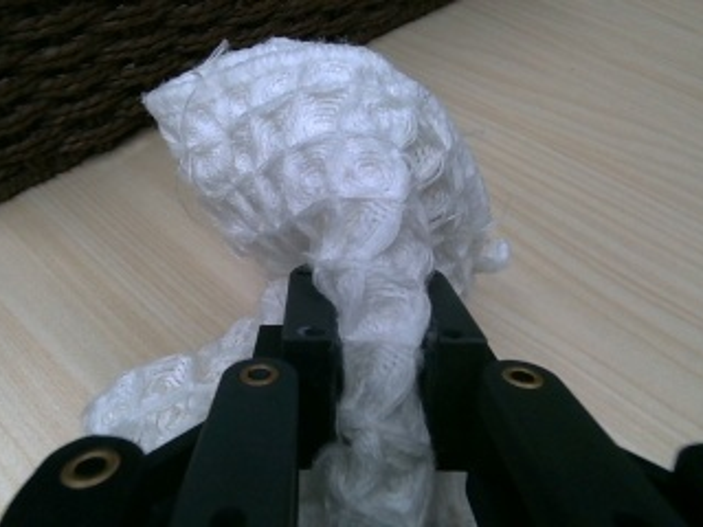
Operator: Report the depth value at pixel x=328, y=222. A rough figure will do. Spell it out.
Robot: Three inches
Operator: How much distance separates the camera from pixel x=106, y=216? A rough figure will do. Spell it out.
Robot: Seven inches
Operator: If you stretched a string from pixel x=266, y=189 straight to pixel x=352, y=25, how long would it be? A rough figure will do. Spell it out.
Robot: Eight inches
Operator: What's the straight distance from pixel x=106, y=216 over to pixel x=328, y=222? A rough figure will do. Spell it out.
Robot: Five inches
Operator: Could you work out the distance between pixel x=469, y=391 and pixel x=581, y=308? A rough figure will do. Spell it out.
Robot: Five inches
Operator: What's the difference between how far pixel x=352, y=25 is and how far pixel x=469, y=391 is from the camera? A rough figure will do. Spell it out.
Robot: Seven inches
